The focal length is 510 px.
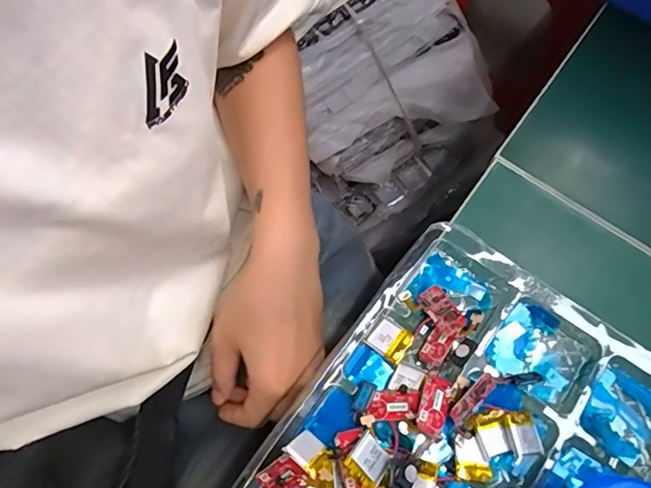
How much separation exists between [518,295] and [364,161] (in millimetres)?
589

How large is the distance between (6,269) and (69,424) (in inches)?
6.10

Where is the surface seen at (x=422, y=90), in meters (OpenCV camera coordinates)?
(0.155, -0.246, 0.812)

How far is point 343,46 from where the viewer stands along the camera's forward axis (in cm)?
72.5

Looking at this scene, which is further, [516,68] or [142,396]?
[516,68]

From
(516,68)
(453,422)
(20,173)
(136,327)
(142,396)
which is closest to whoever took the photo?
(20,173)

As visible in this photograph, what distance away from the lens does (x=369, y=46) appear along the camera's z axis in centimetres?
72.8

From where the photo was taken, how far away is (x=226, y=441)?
425 mm

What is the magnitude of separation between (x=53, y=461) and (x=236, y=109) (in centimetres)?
25.8

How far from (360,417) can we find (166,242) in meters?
0.14

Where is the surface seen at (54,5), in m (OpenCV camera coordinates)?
(-0.092, -0.081, 0.171)

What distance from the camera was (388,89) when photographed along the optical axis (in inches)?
30.46

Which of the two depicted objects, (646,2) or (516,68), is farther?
(516,68)

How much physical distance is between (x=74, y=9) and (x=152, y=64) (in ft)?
0.12

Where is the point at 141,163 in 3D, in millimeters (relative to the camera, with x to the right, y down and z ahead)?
(-84, -37, 231)

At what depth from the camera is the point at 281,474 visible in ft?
0.72

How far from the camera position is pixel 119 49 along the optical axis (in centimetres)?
19.6

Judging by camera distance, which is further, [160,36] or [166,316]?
[166,316]

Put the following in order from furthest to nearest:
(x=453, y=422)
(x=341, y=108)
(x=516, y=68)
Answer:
(x=516, y=68), (x=341, y=108), (x=453, y=422)

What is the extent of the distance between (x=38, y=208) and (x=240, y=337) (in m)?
0.15

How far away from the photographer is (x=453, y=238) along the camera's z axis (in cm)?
27.8

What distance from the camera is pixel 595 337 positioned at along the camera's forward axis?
264 millimetres

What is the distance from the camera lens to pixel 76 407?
1.031ft
